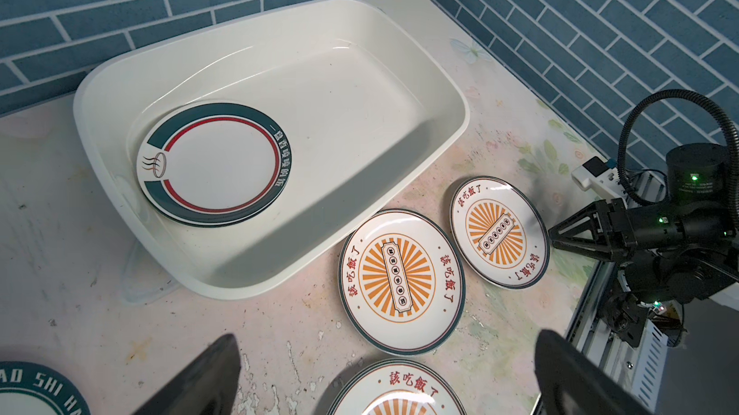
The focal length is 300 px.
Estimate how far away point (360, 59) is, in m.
0.592
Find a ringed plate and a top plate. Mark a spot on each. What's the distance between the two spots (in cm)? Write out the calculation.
Ringed plate: at (401, 270), depth: about 42.9 cm
Top plate: at (216, 154), depth: about 40.8 cm
Gap across the image: about 29.4 cm
Depth gap = 42.9 - 40.8 = 2.1 cm
Straight-line distance = sqrt(gap across the image^2 + depth gap^2) = sqrt(29.4^2 + 2.1^2) = 29.5 cm
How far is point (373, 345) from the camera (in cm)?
36.1
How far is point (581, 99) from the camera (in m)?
0.736
